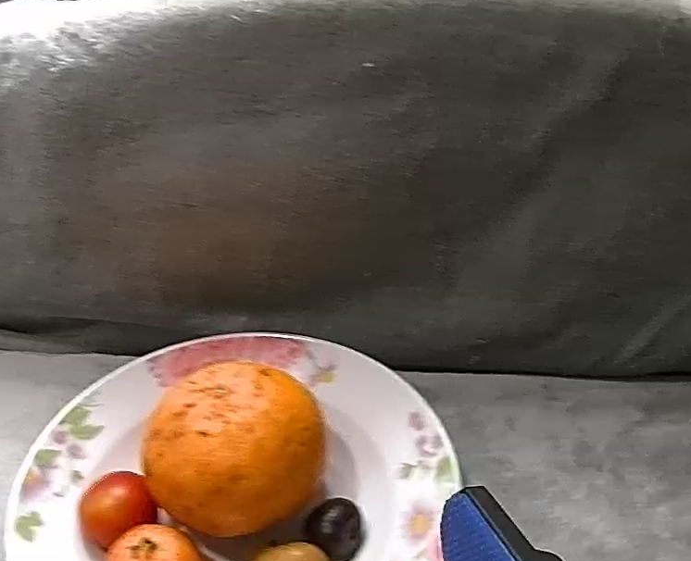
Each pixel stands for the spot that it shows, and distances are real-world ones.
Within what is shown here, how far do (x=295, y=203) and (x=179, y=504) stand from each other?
0.446 feet

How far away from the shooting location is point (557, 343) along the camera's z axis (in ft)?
0.909

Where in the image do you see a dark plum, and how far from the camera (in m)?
(334, 529), 0.198 m

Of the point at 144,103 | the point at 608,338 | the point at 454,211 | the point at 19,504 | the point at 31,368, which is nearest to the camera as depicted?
the point at 19,504

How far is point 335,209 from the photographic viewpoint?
0.251 metres

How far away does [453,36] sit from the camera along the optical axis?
20.9cm

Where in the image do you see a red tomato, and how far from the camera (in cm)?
(116, 508), 19.4 cm

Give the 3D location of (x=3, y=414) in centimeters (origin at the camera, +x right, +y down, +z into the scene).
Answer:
(-18.8, 7.4, 26.9)

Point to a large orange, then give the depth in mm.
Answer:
(232, 448), 182 mm

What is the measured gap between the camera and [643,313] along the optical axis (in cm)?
26.0

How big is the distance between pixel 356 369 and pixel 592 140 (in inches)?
5.81

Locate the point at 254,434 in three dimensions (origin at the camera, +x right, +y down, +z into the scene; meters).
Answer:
(-0.030, 0.052, 0.187)

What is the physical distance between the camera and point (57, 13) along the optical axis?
228 millimetres

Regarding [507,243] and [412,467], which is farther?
[507,243]

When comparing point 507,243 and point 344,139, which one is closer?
point 344,139

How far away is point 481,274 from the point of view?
0.266 m

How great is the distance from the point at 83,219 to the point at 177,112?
2.95 inches

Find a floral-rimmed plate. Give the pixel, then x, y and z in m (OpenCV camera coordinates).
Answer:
(401, 392), at (0.025, 0.048, 0.243)

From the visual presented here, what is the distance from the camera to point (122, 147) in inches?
9.31

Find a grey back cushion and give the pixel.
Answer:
(299,161)

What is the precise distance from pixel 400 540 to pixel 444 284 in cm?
12.3

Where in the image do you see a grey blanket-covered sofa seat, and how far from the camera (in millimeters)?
[623, 485], 228 millimeters

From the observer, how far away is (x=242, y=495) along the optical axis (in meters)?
0.179
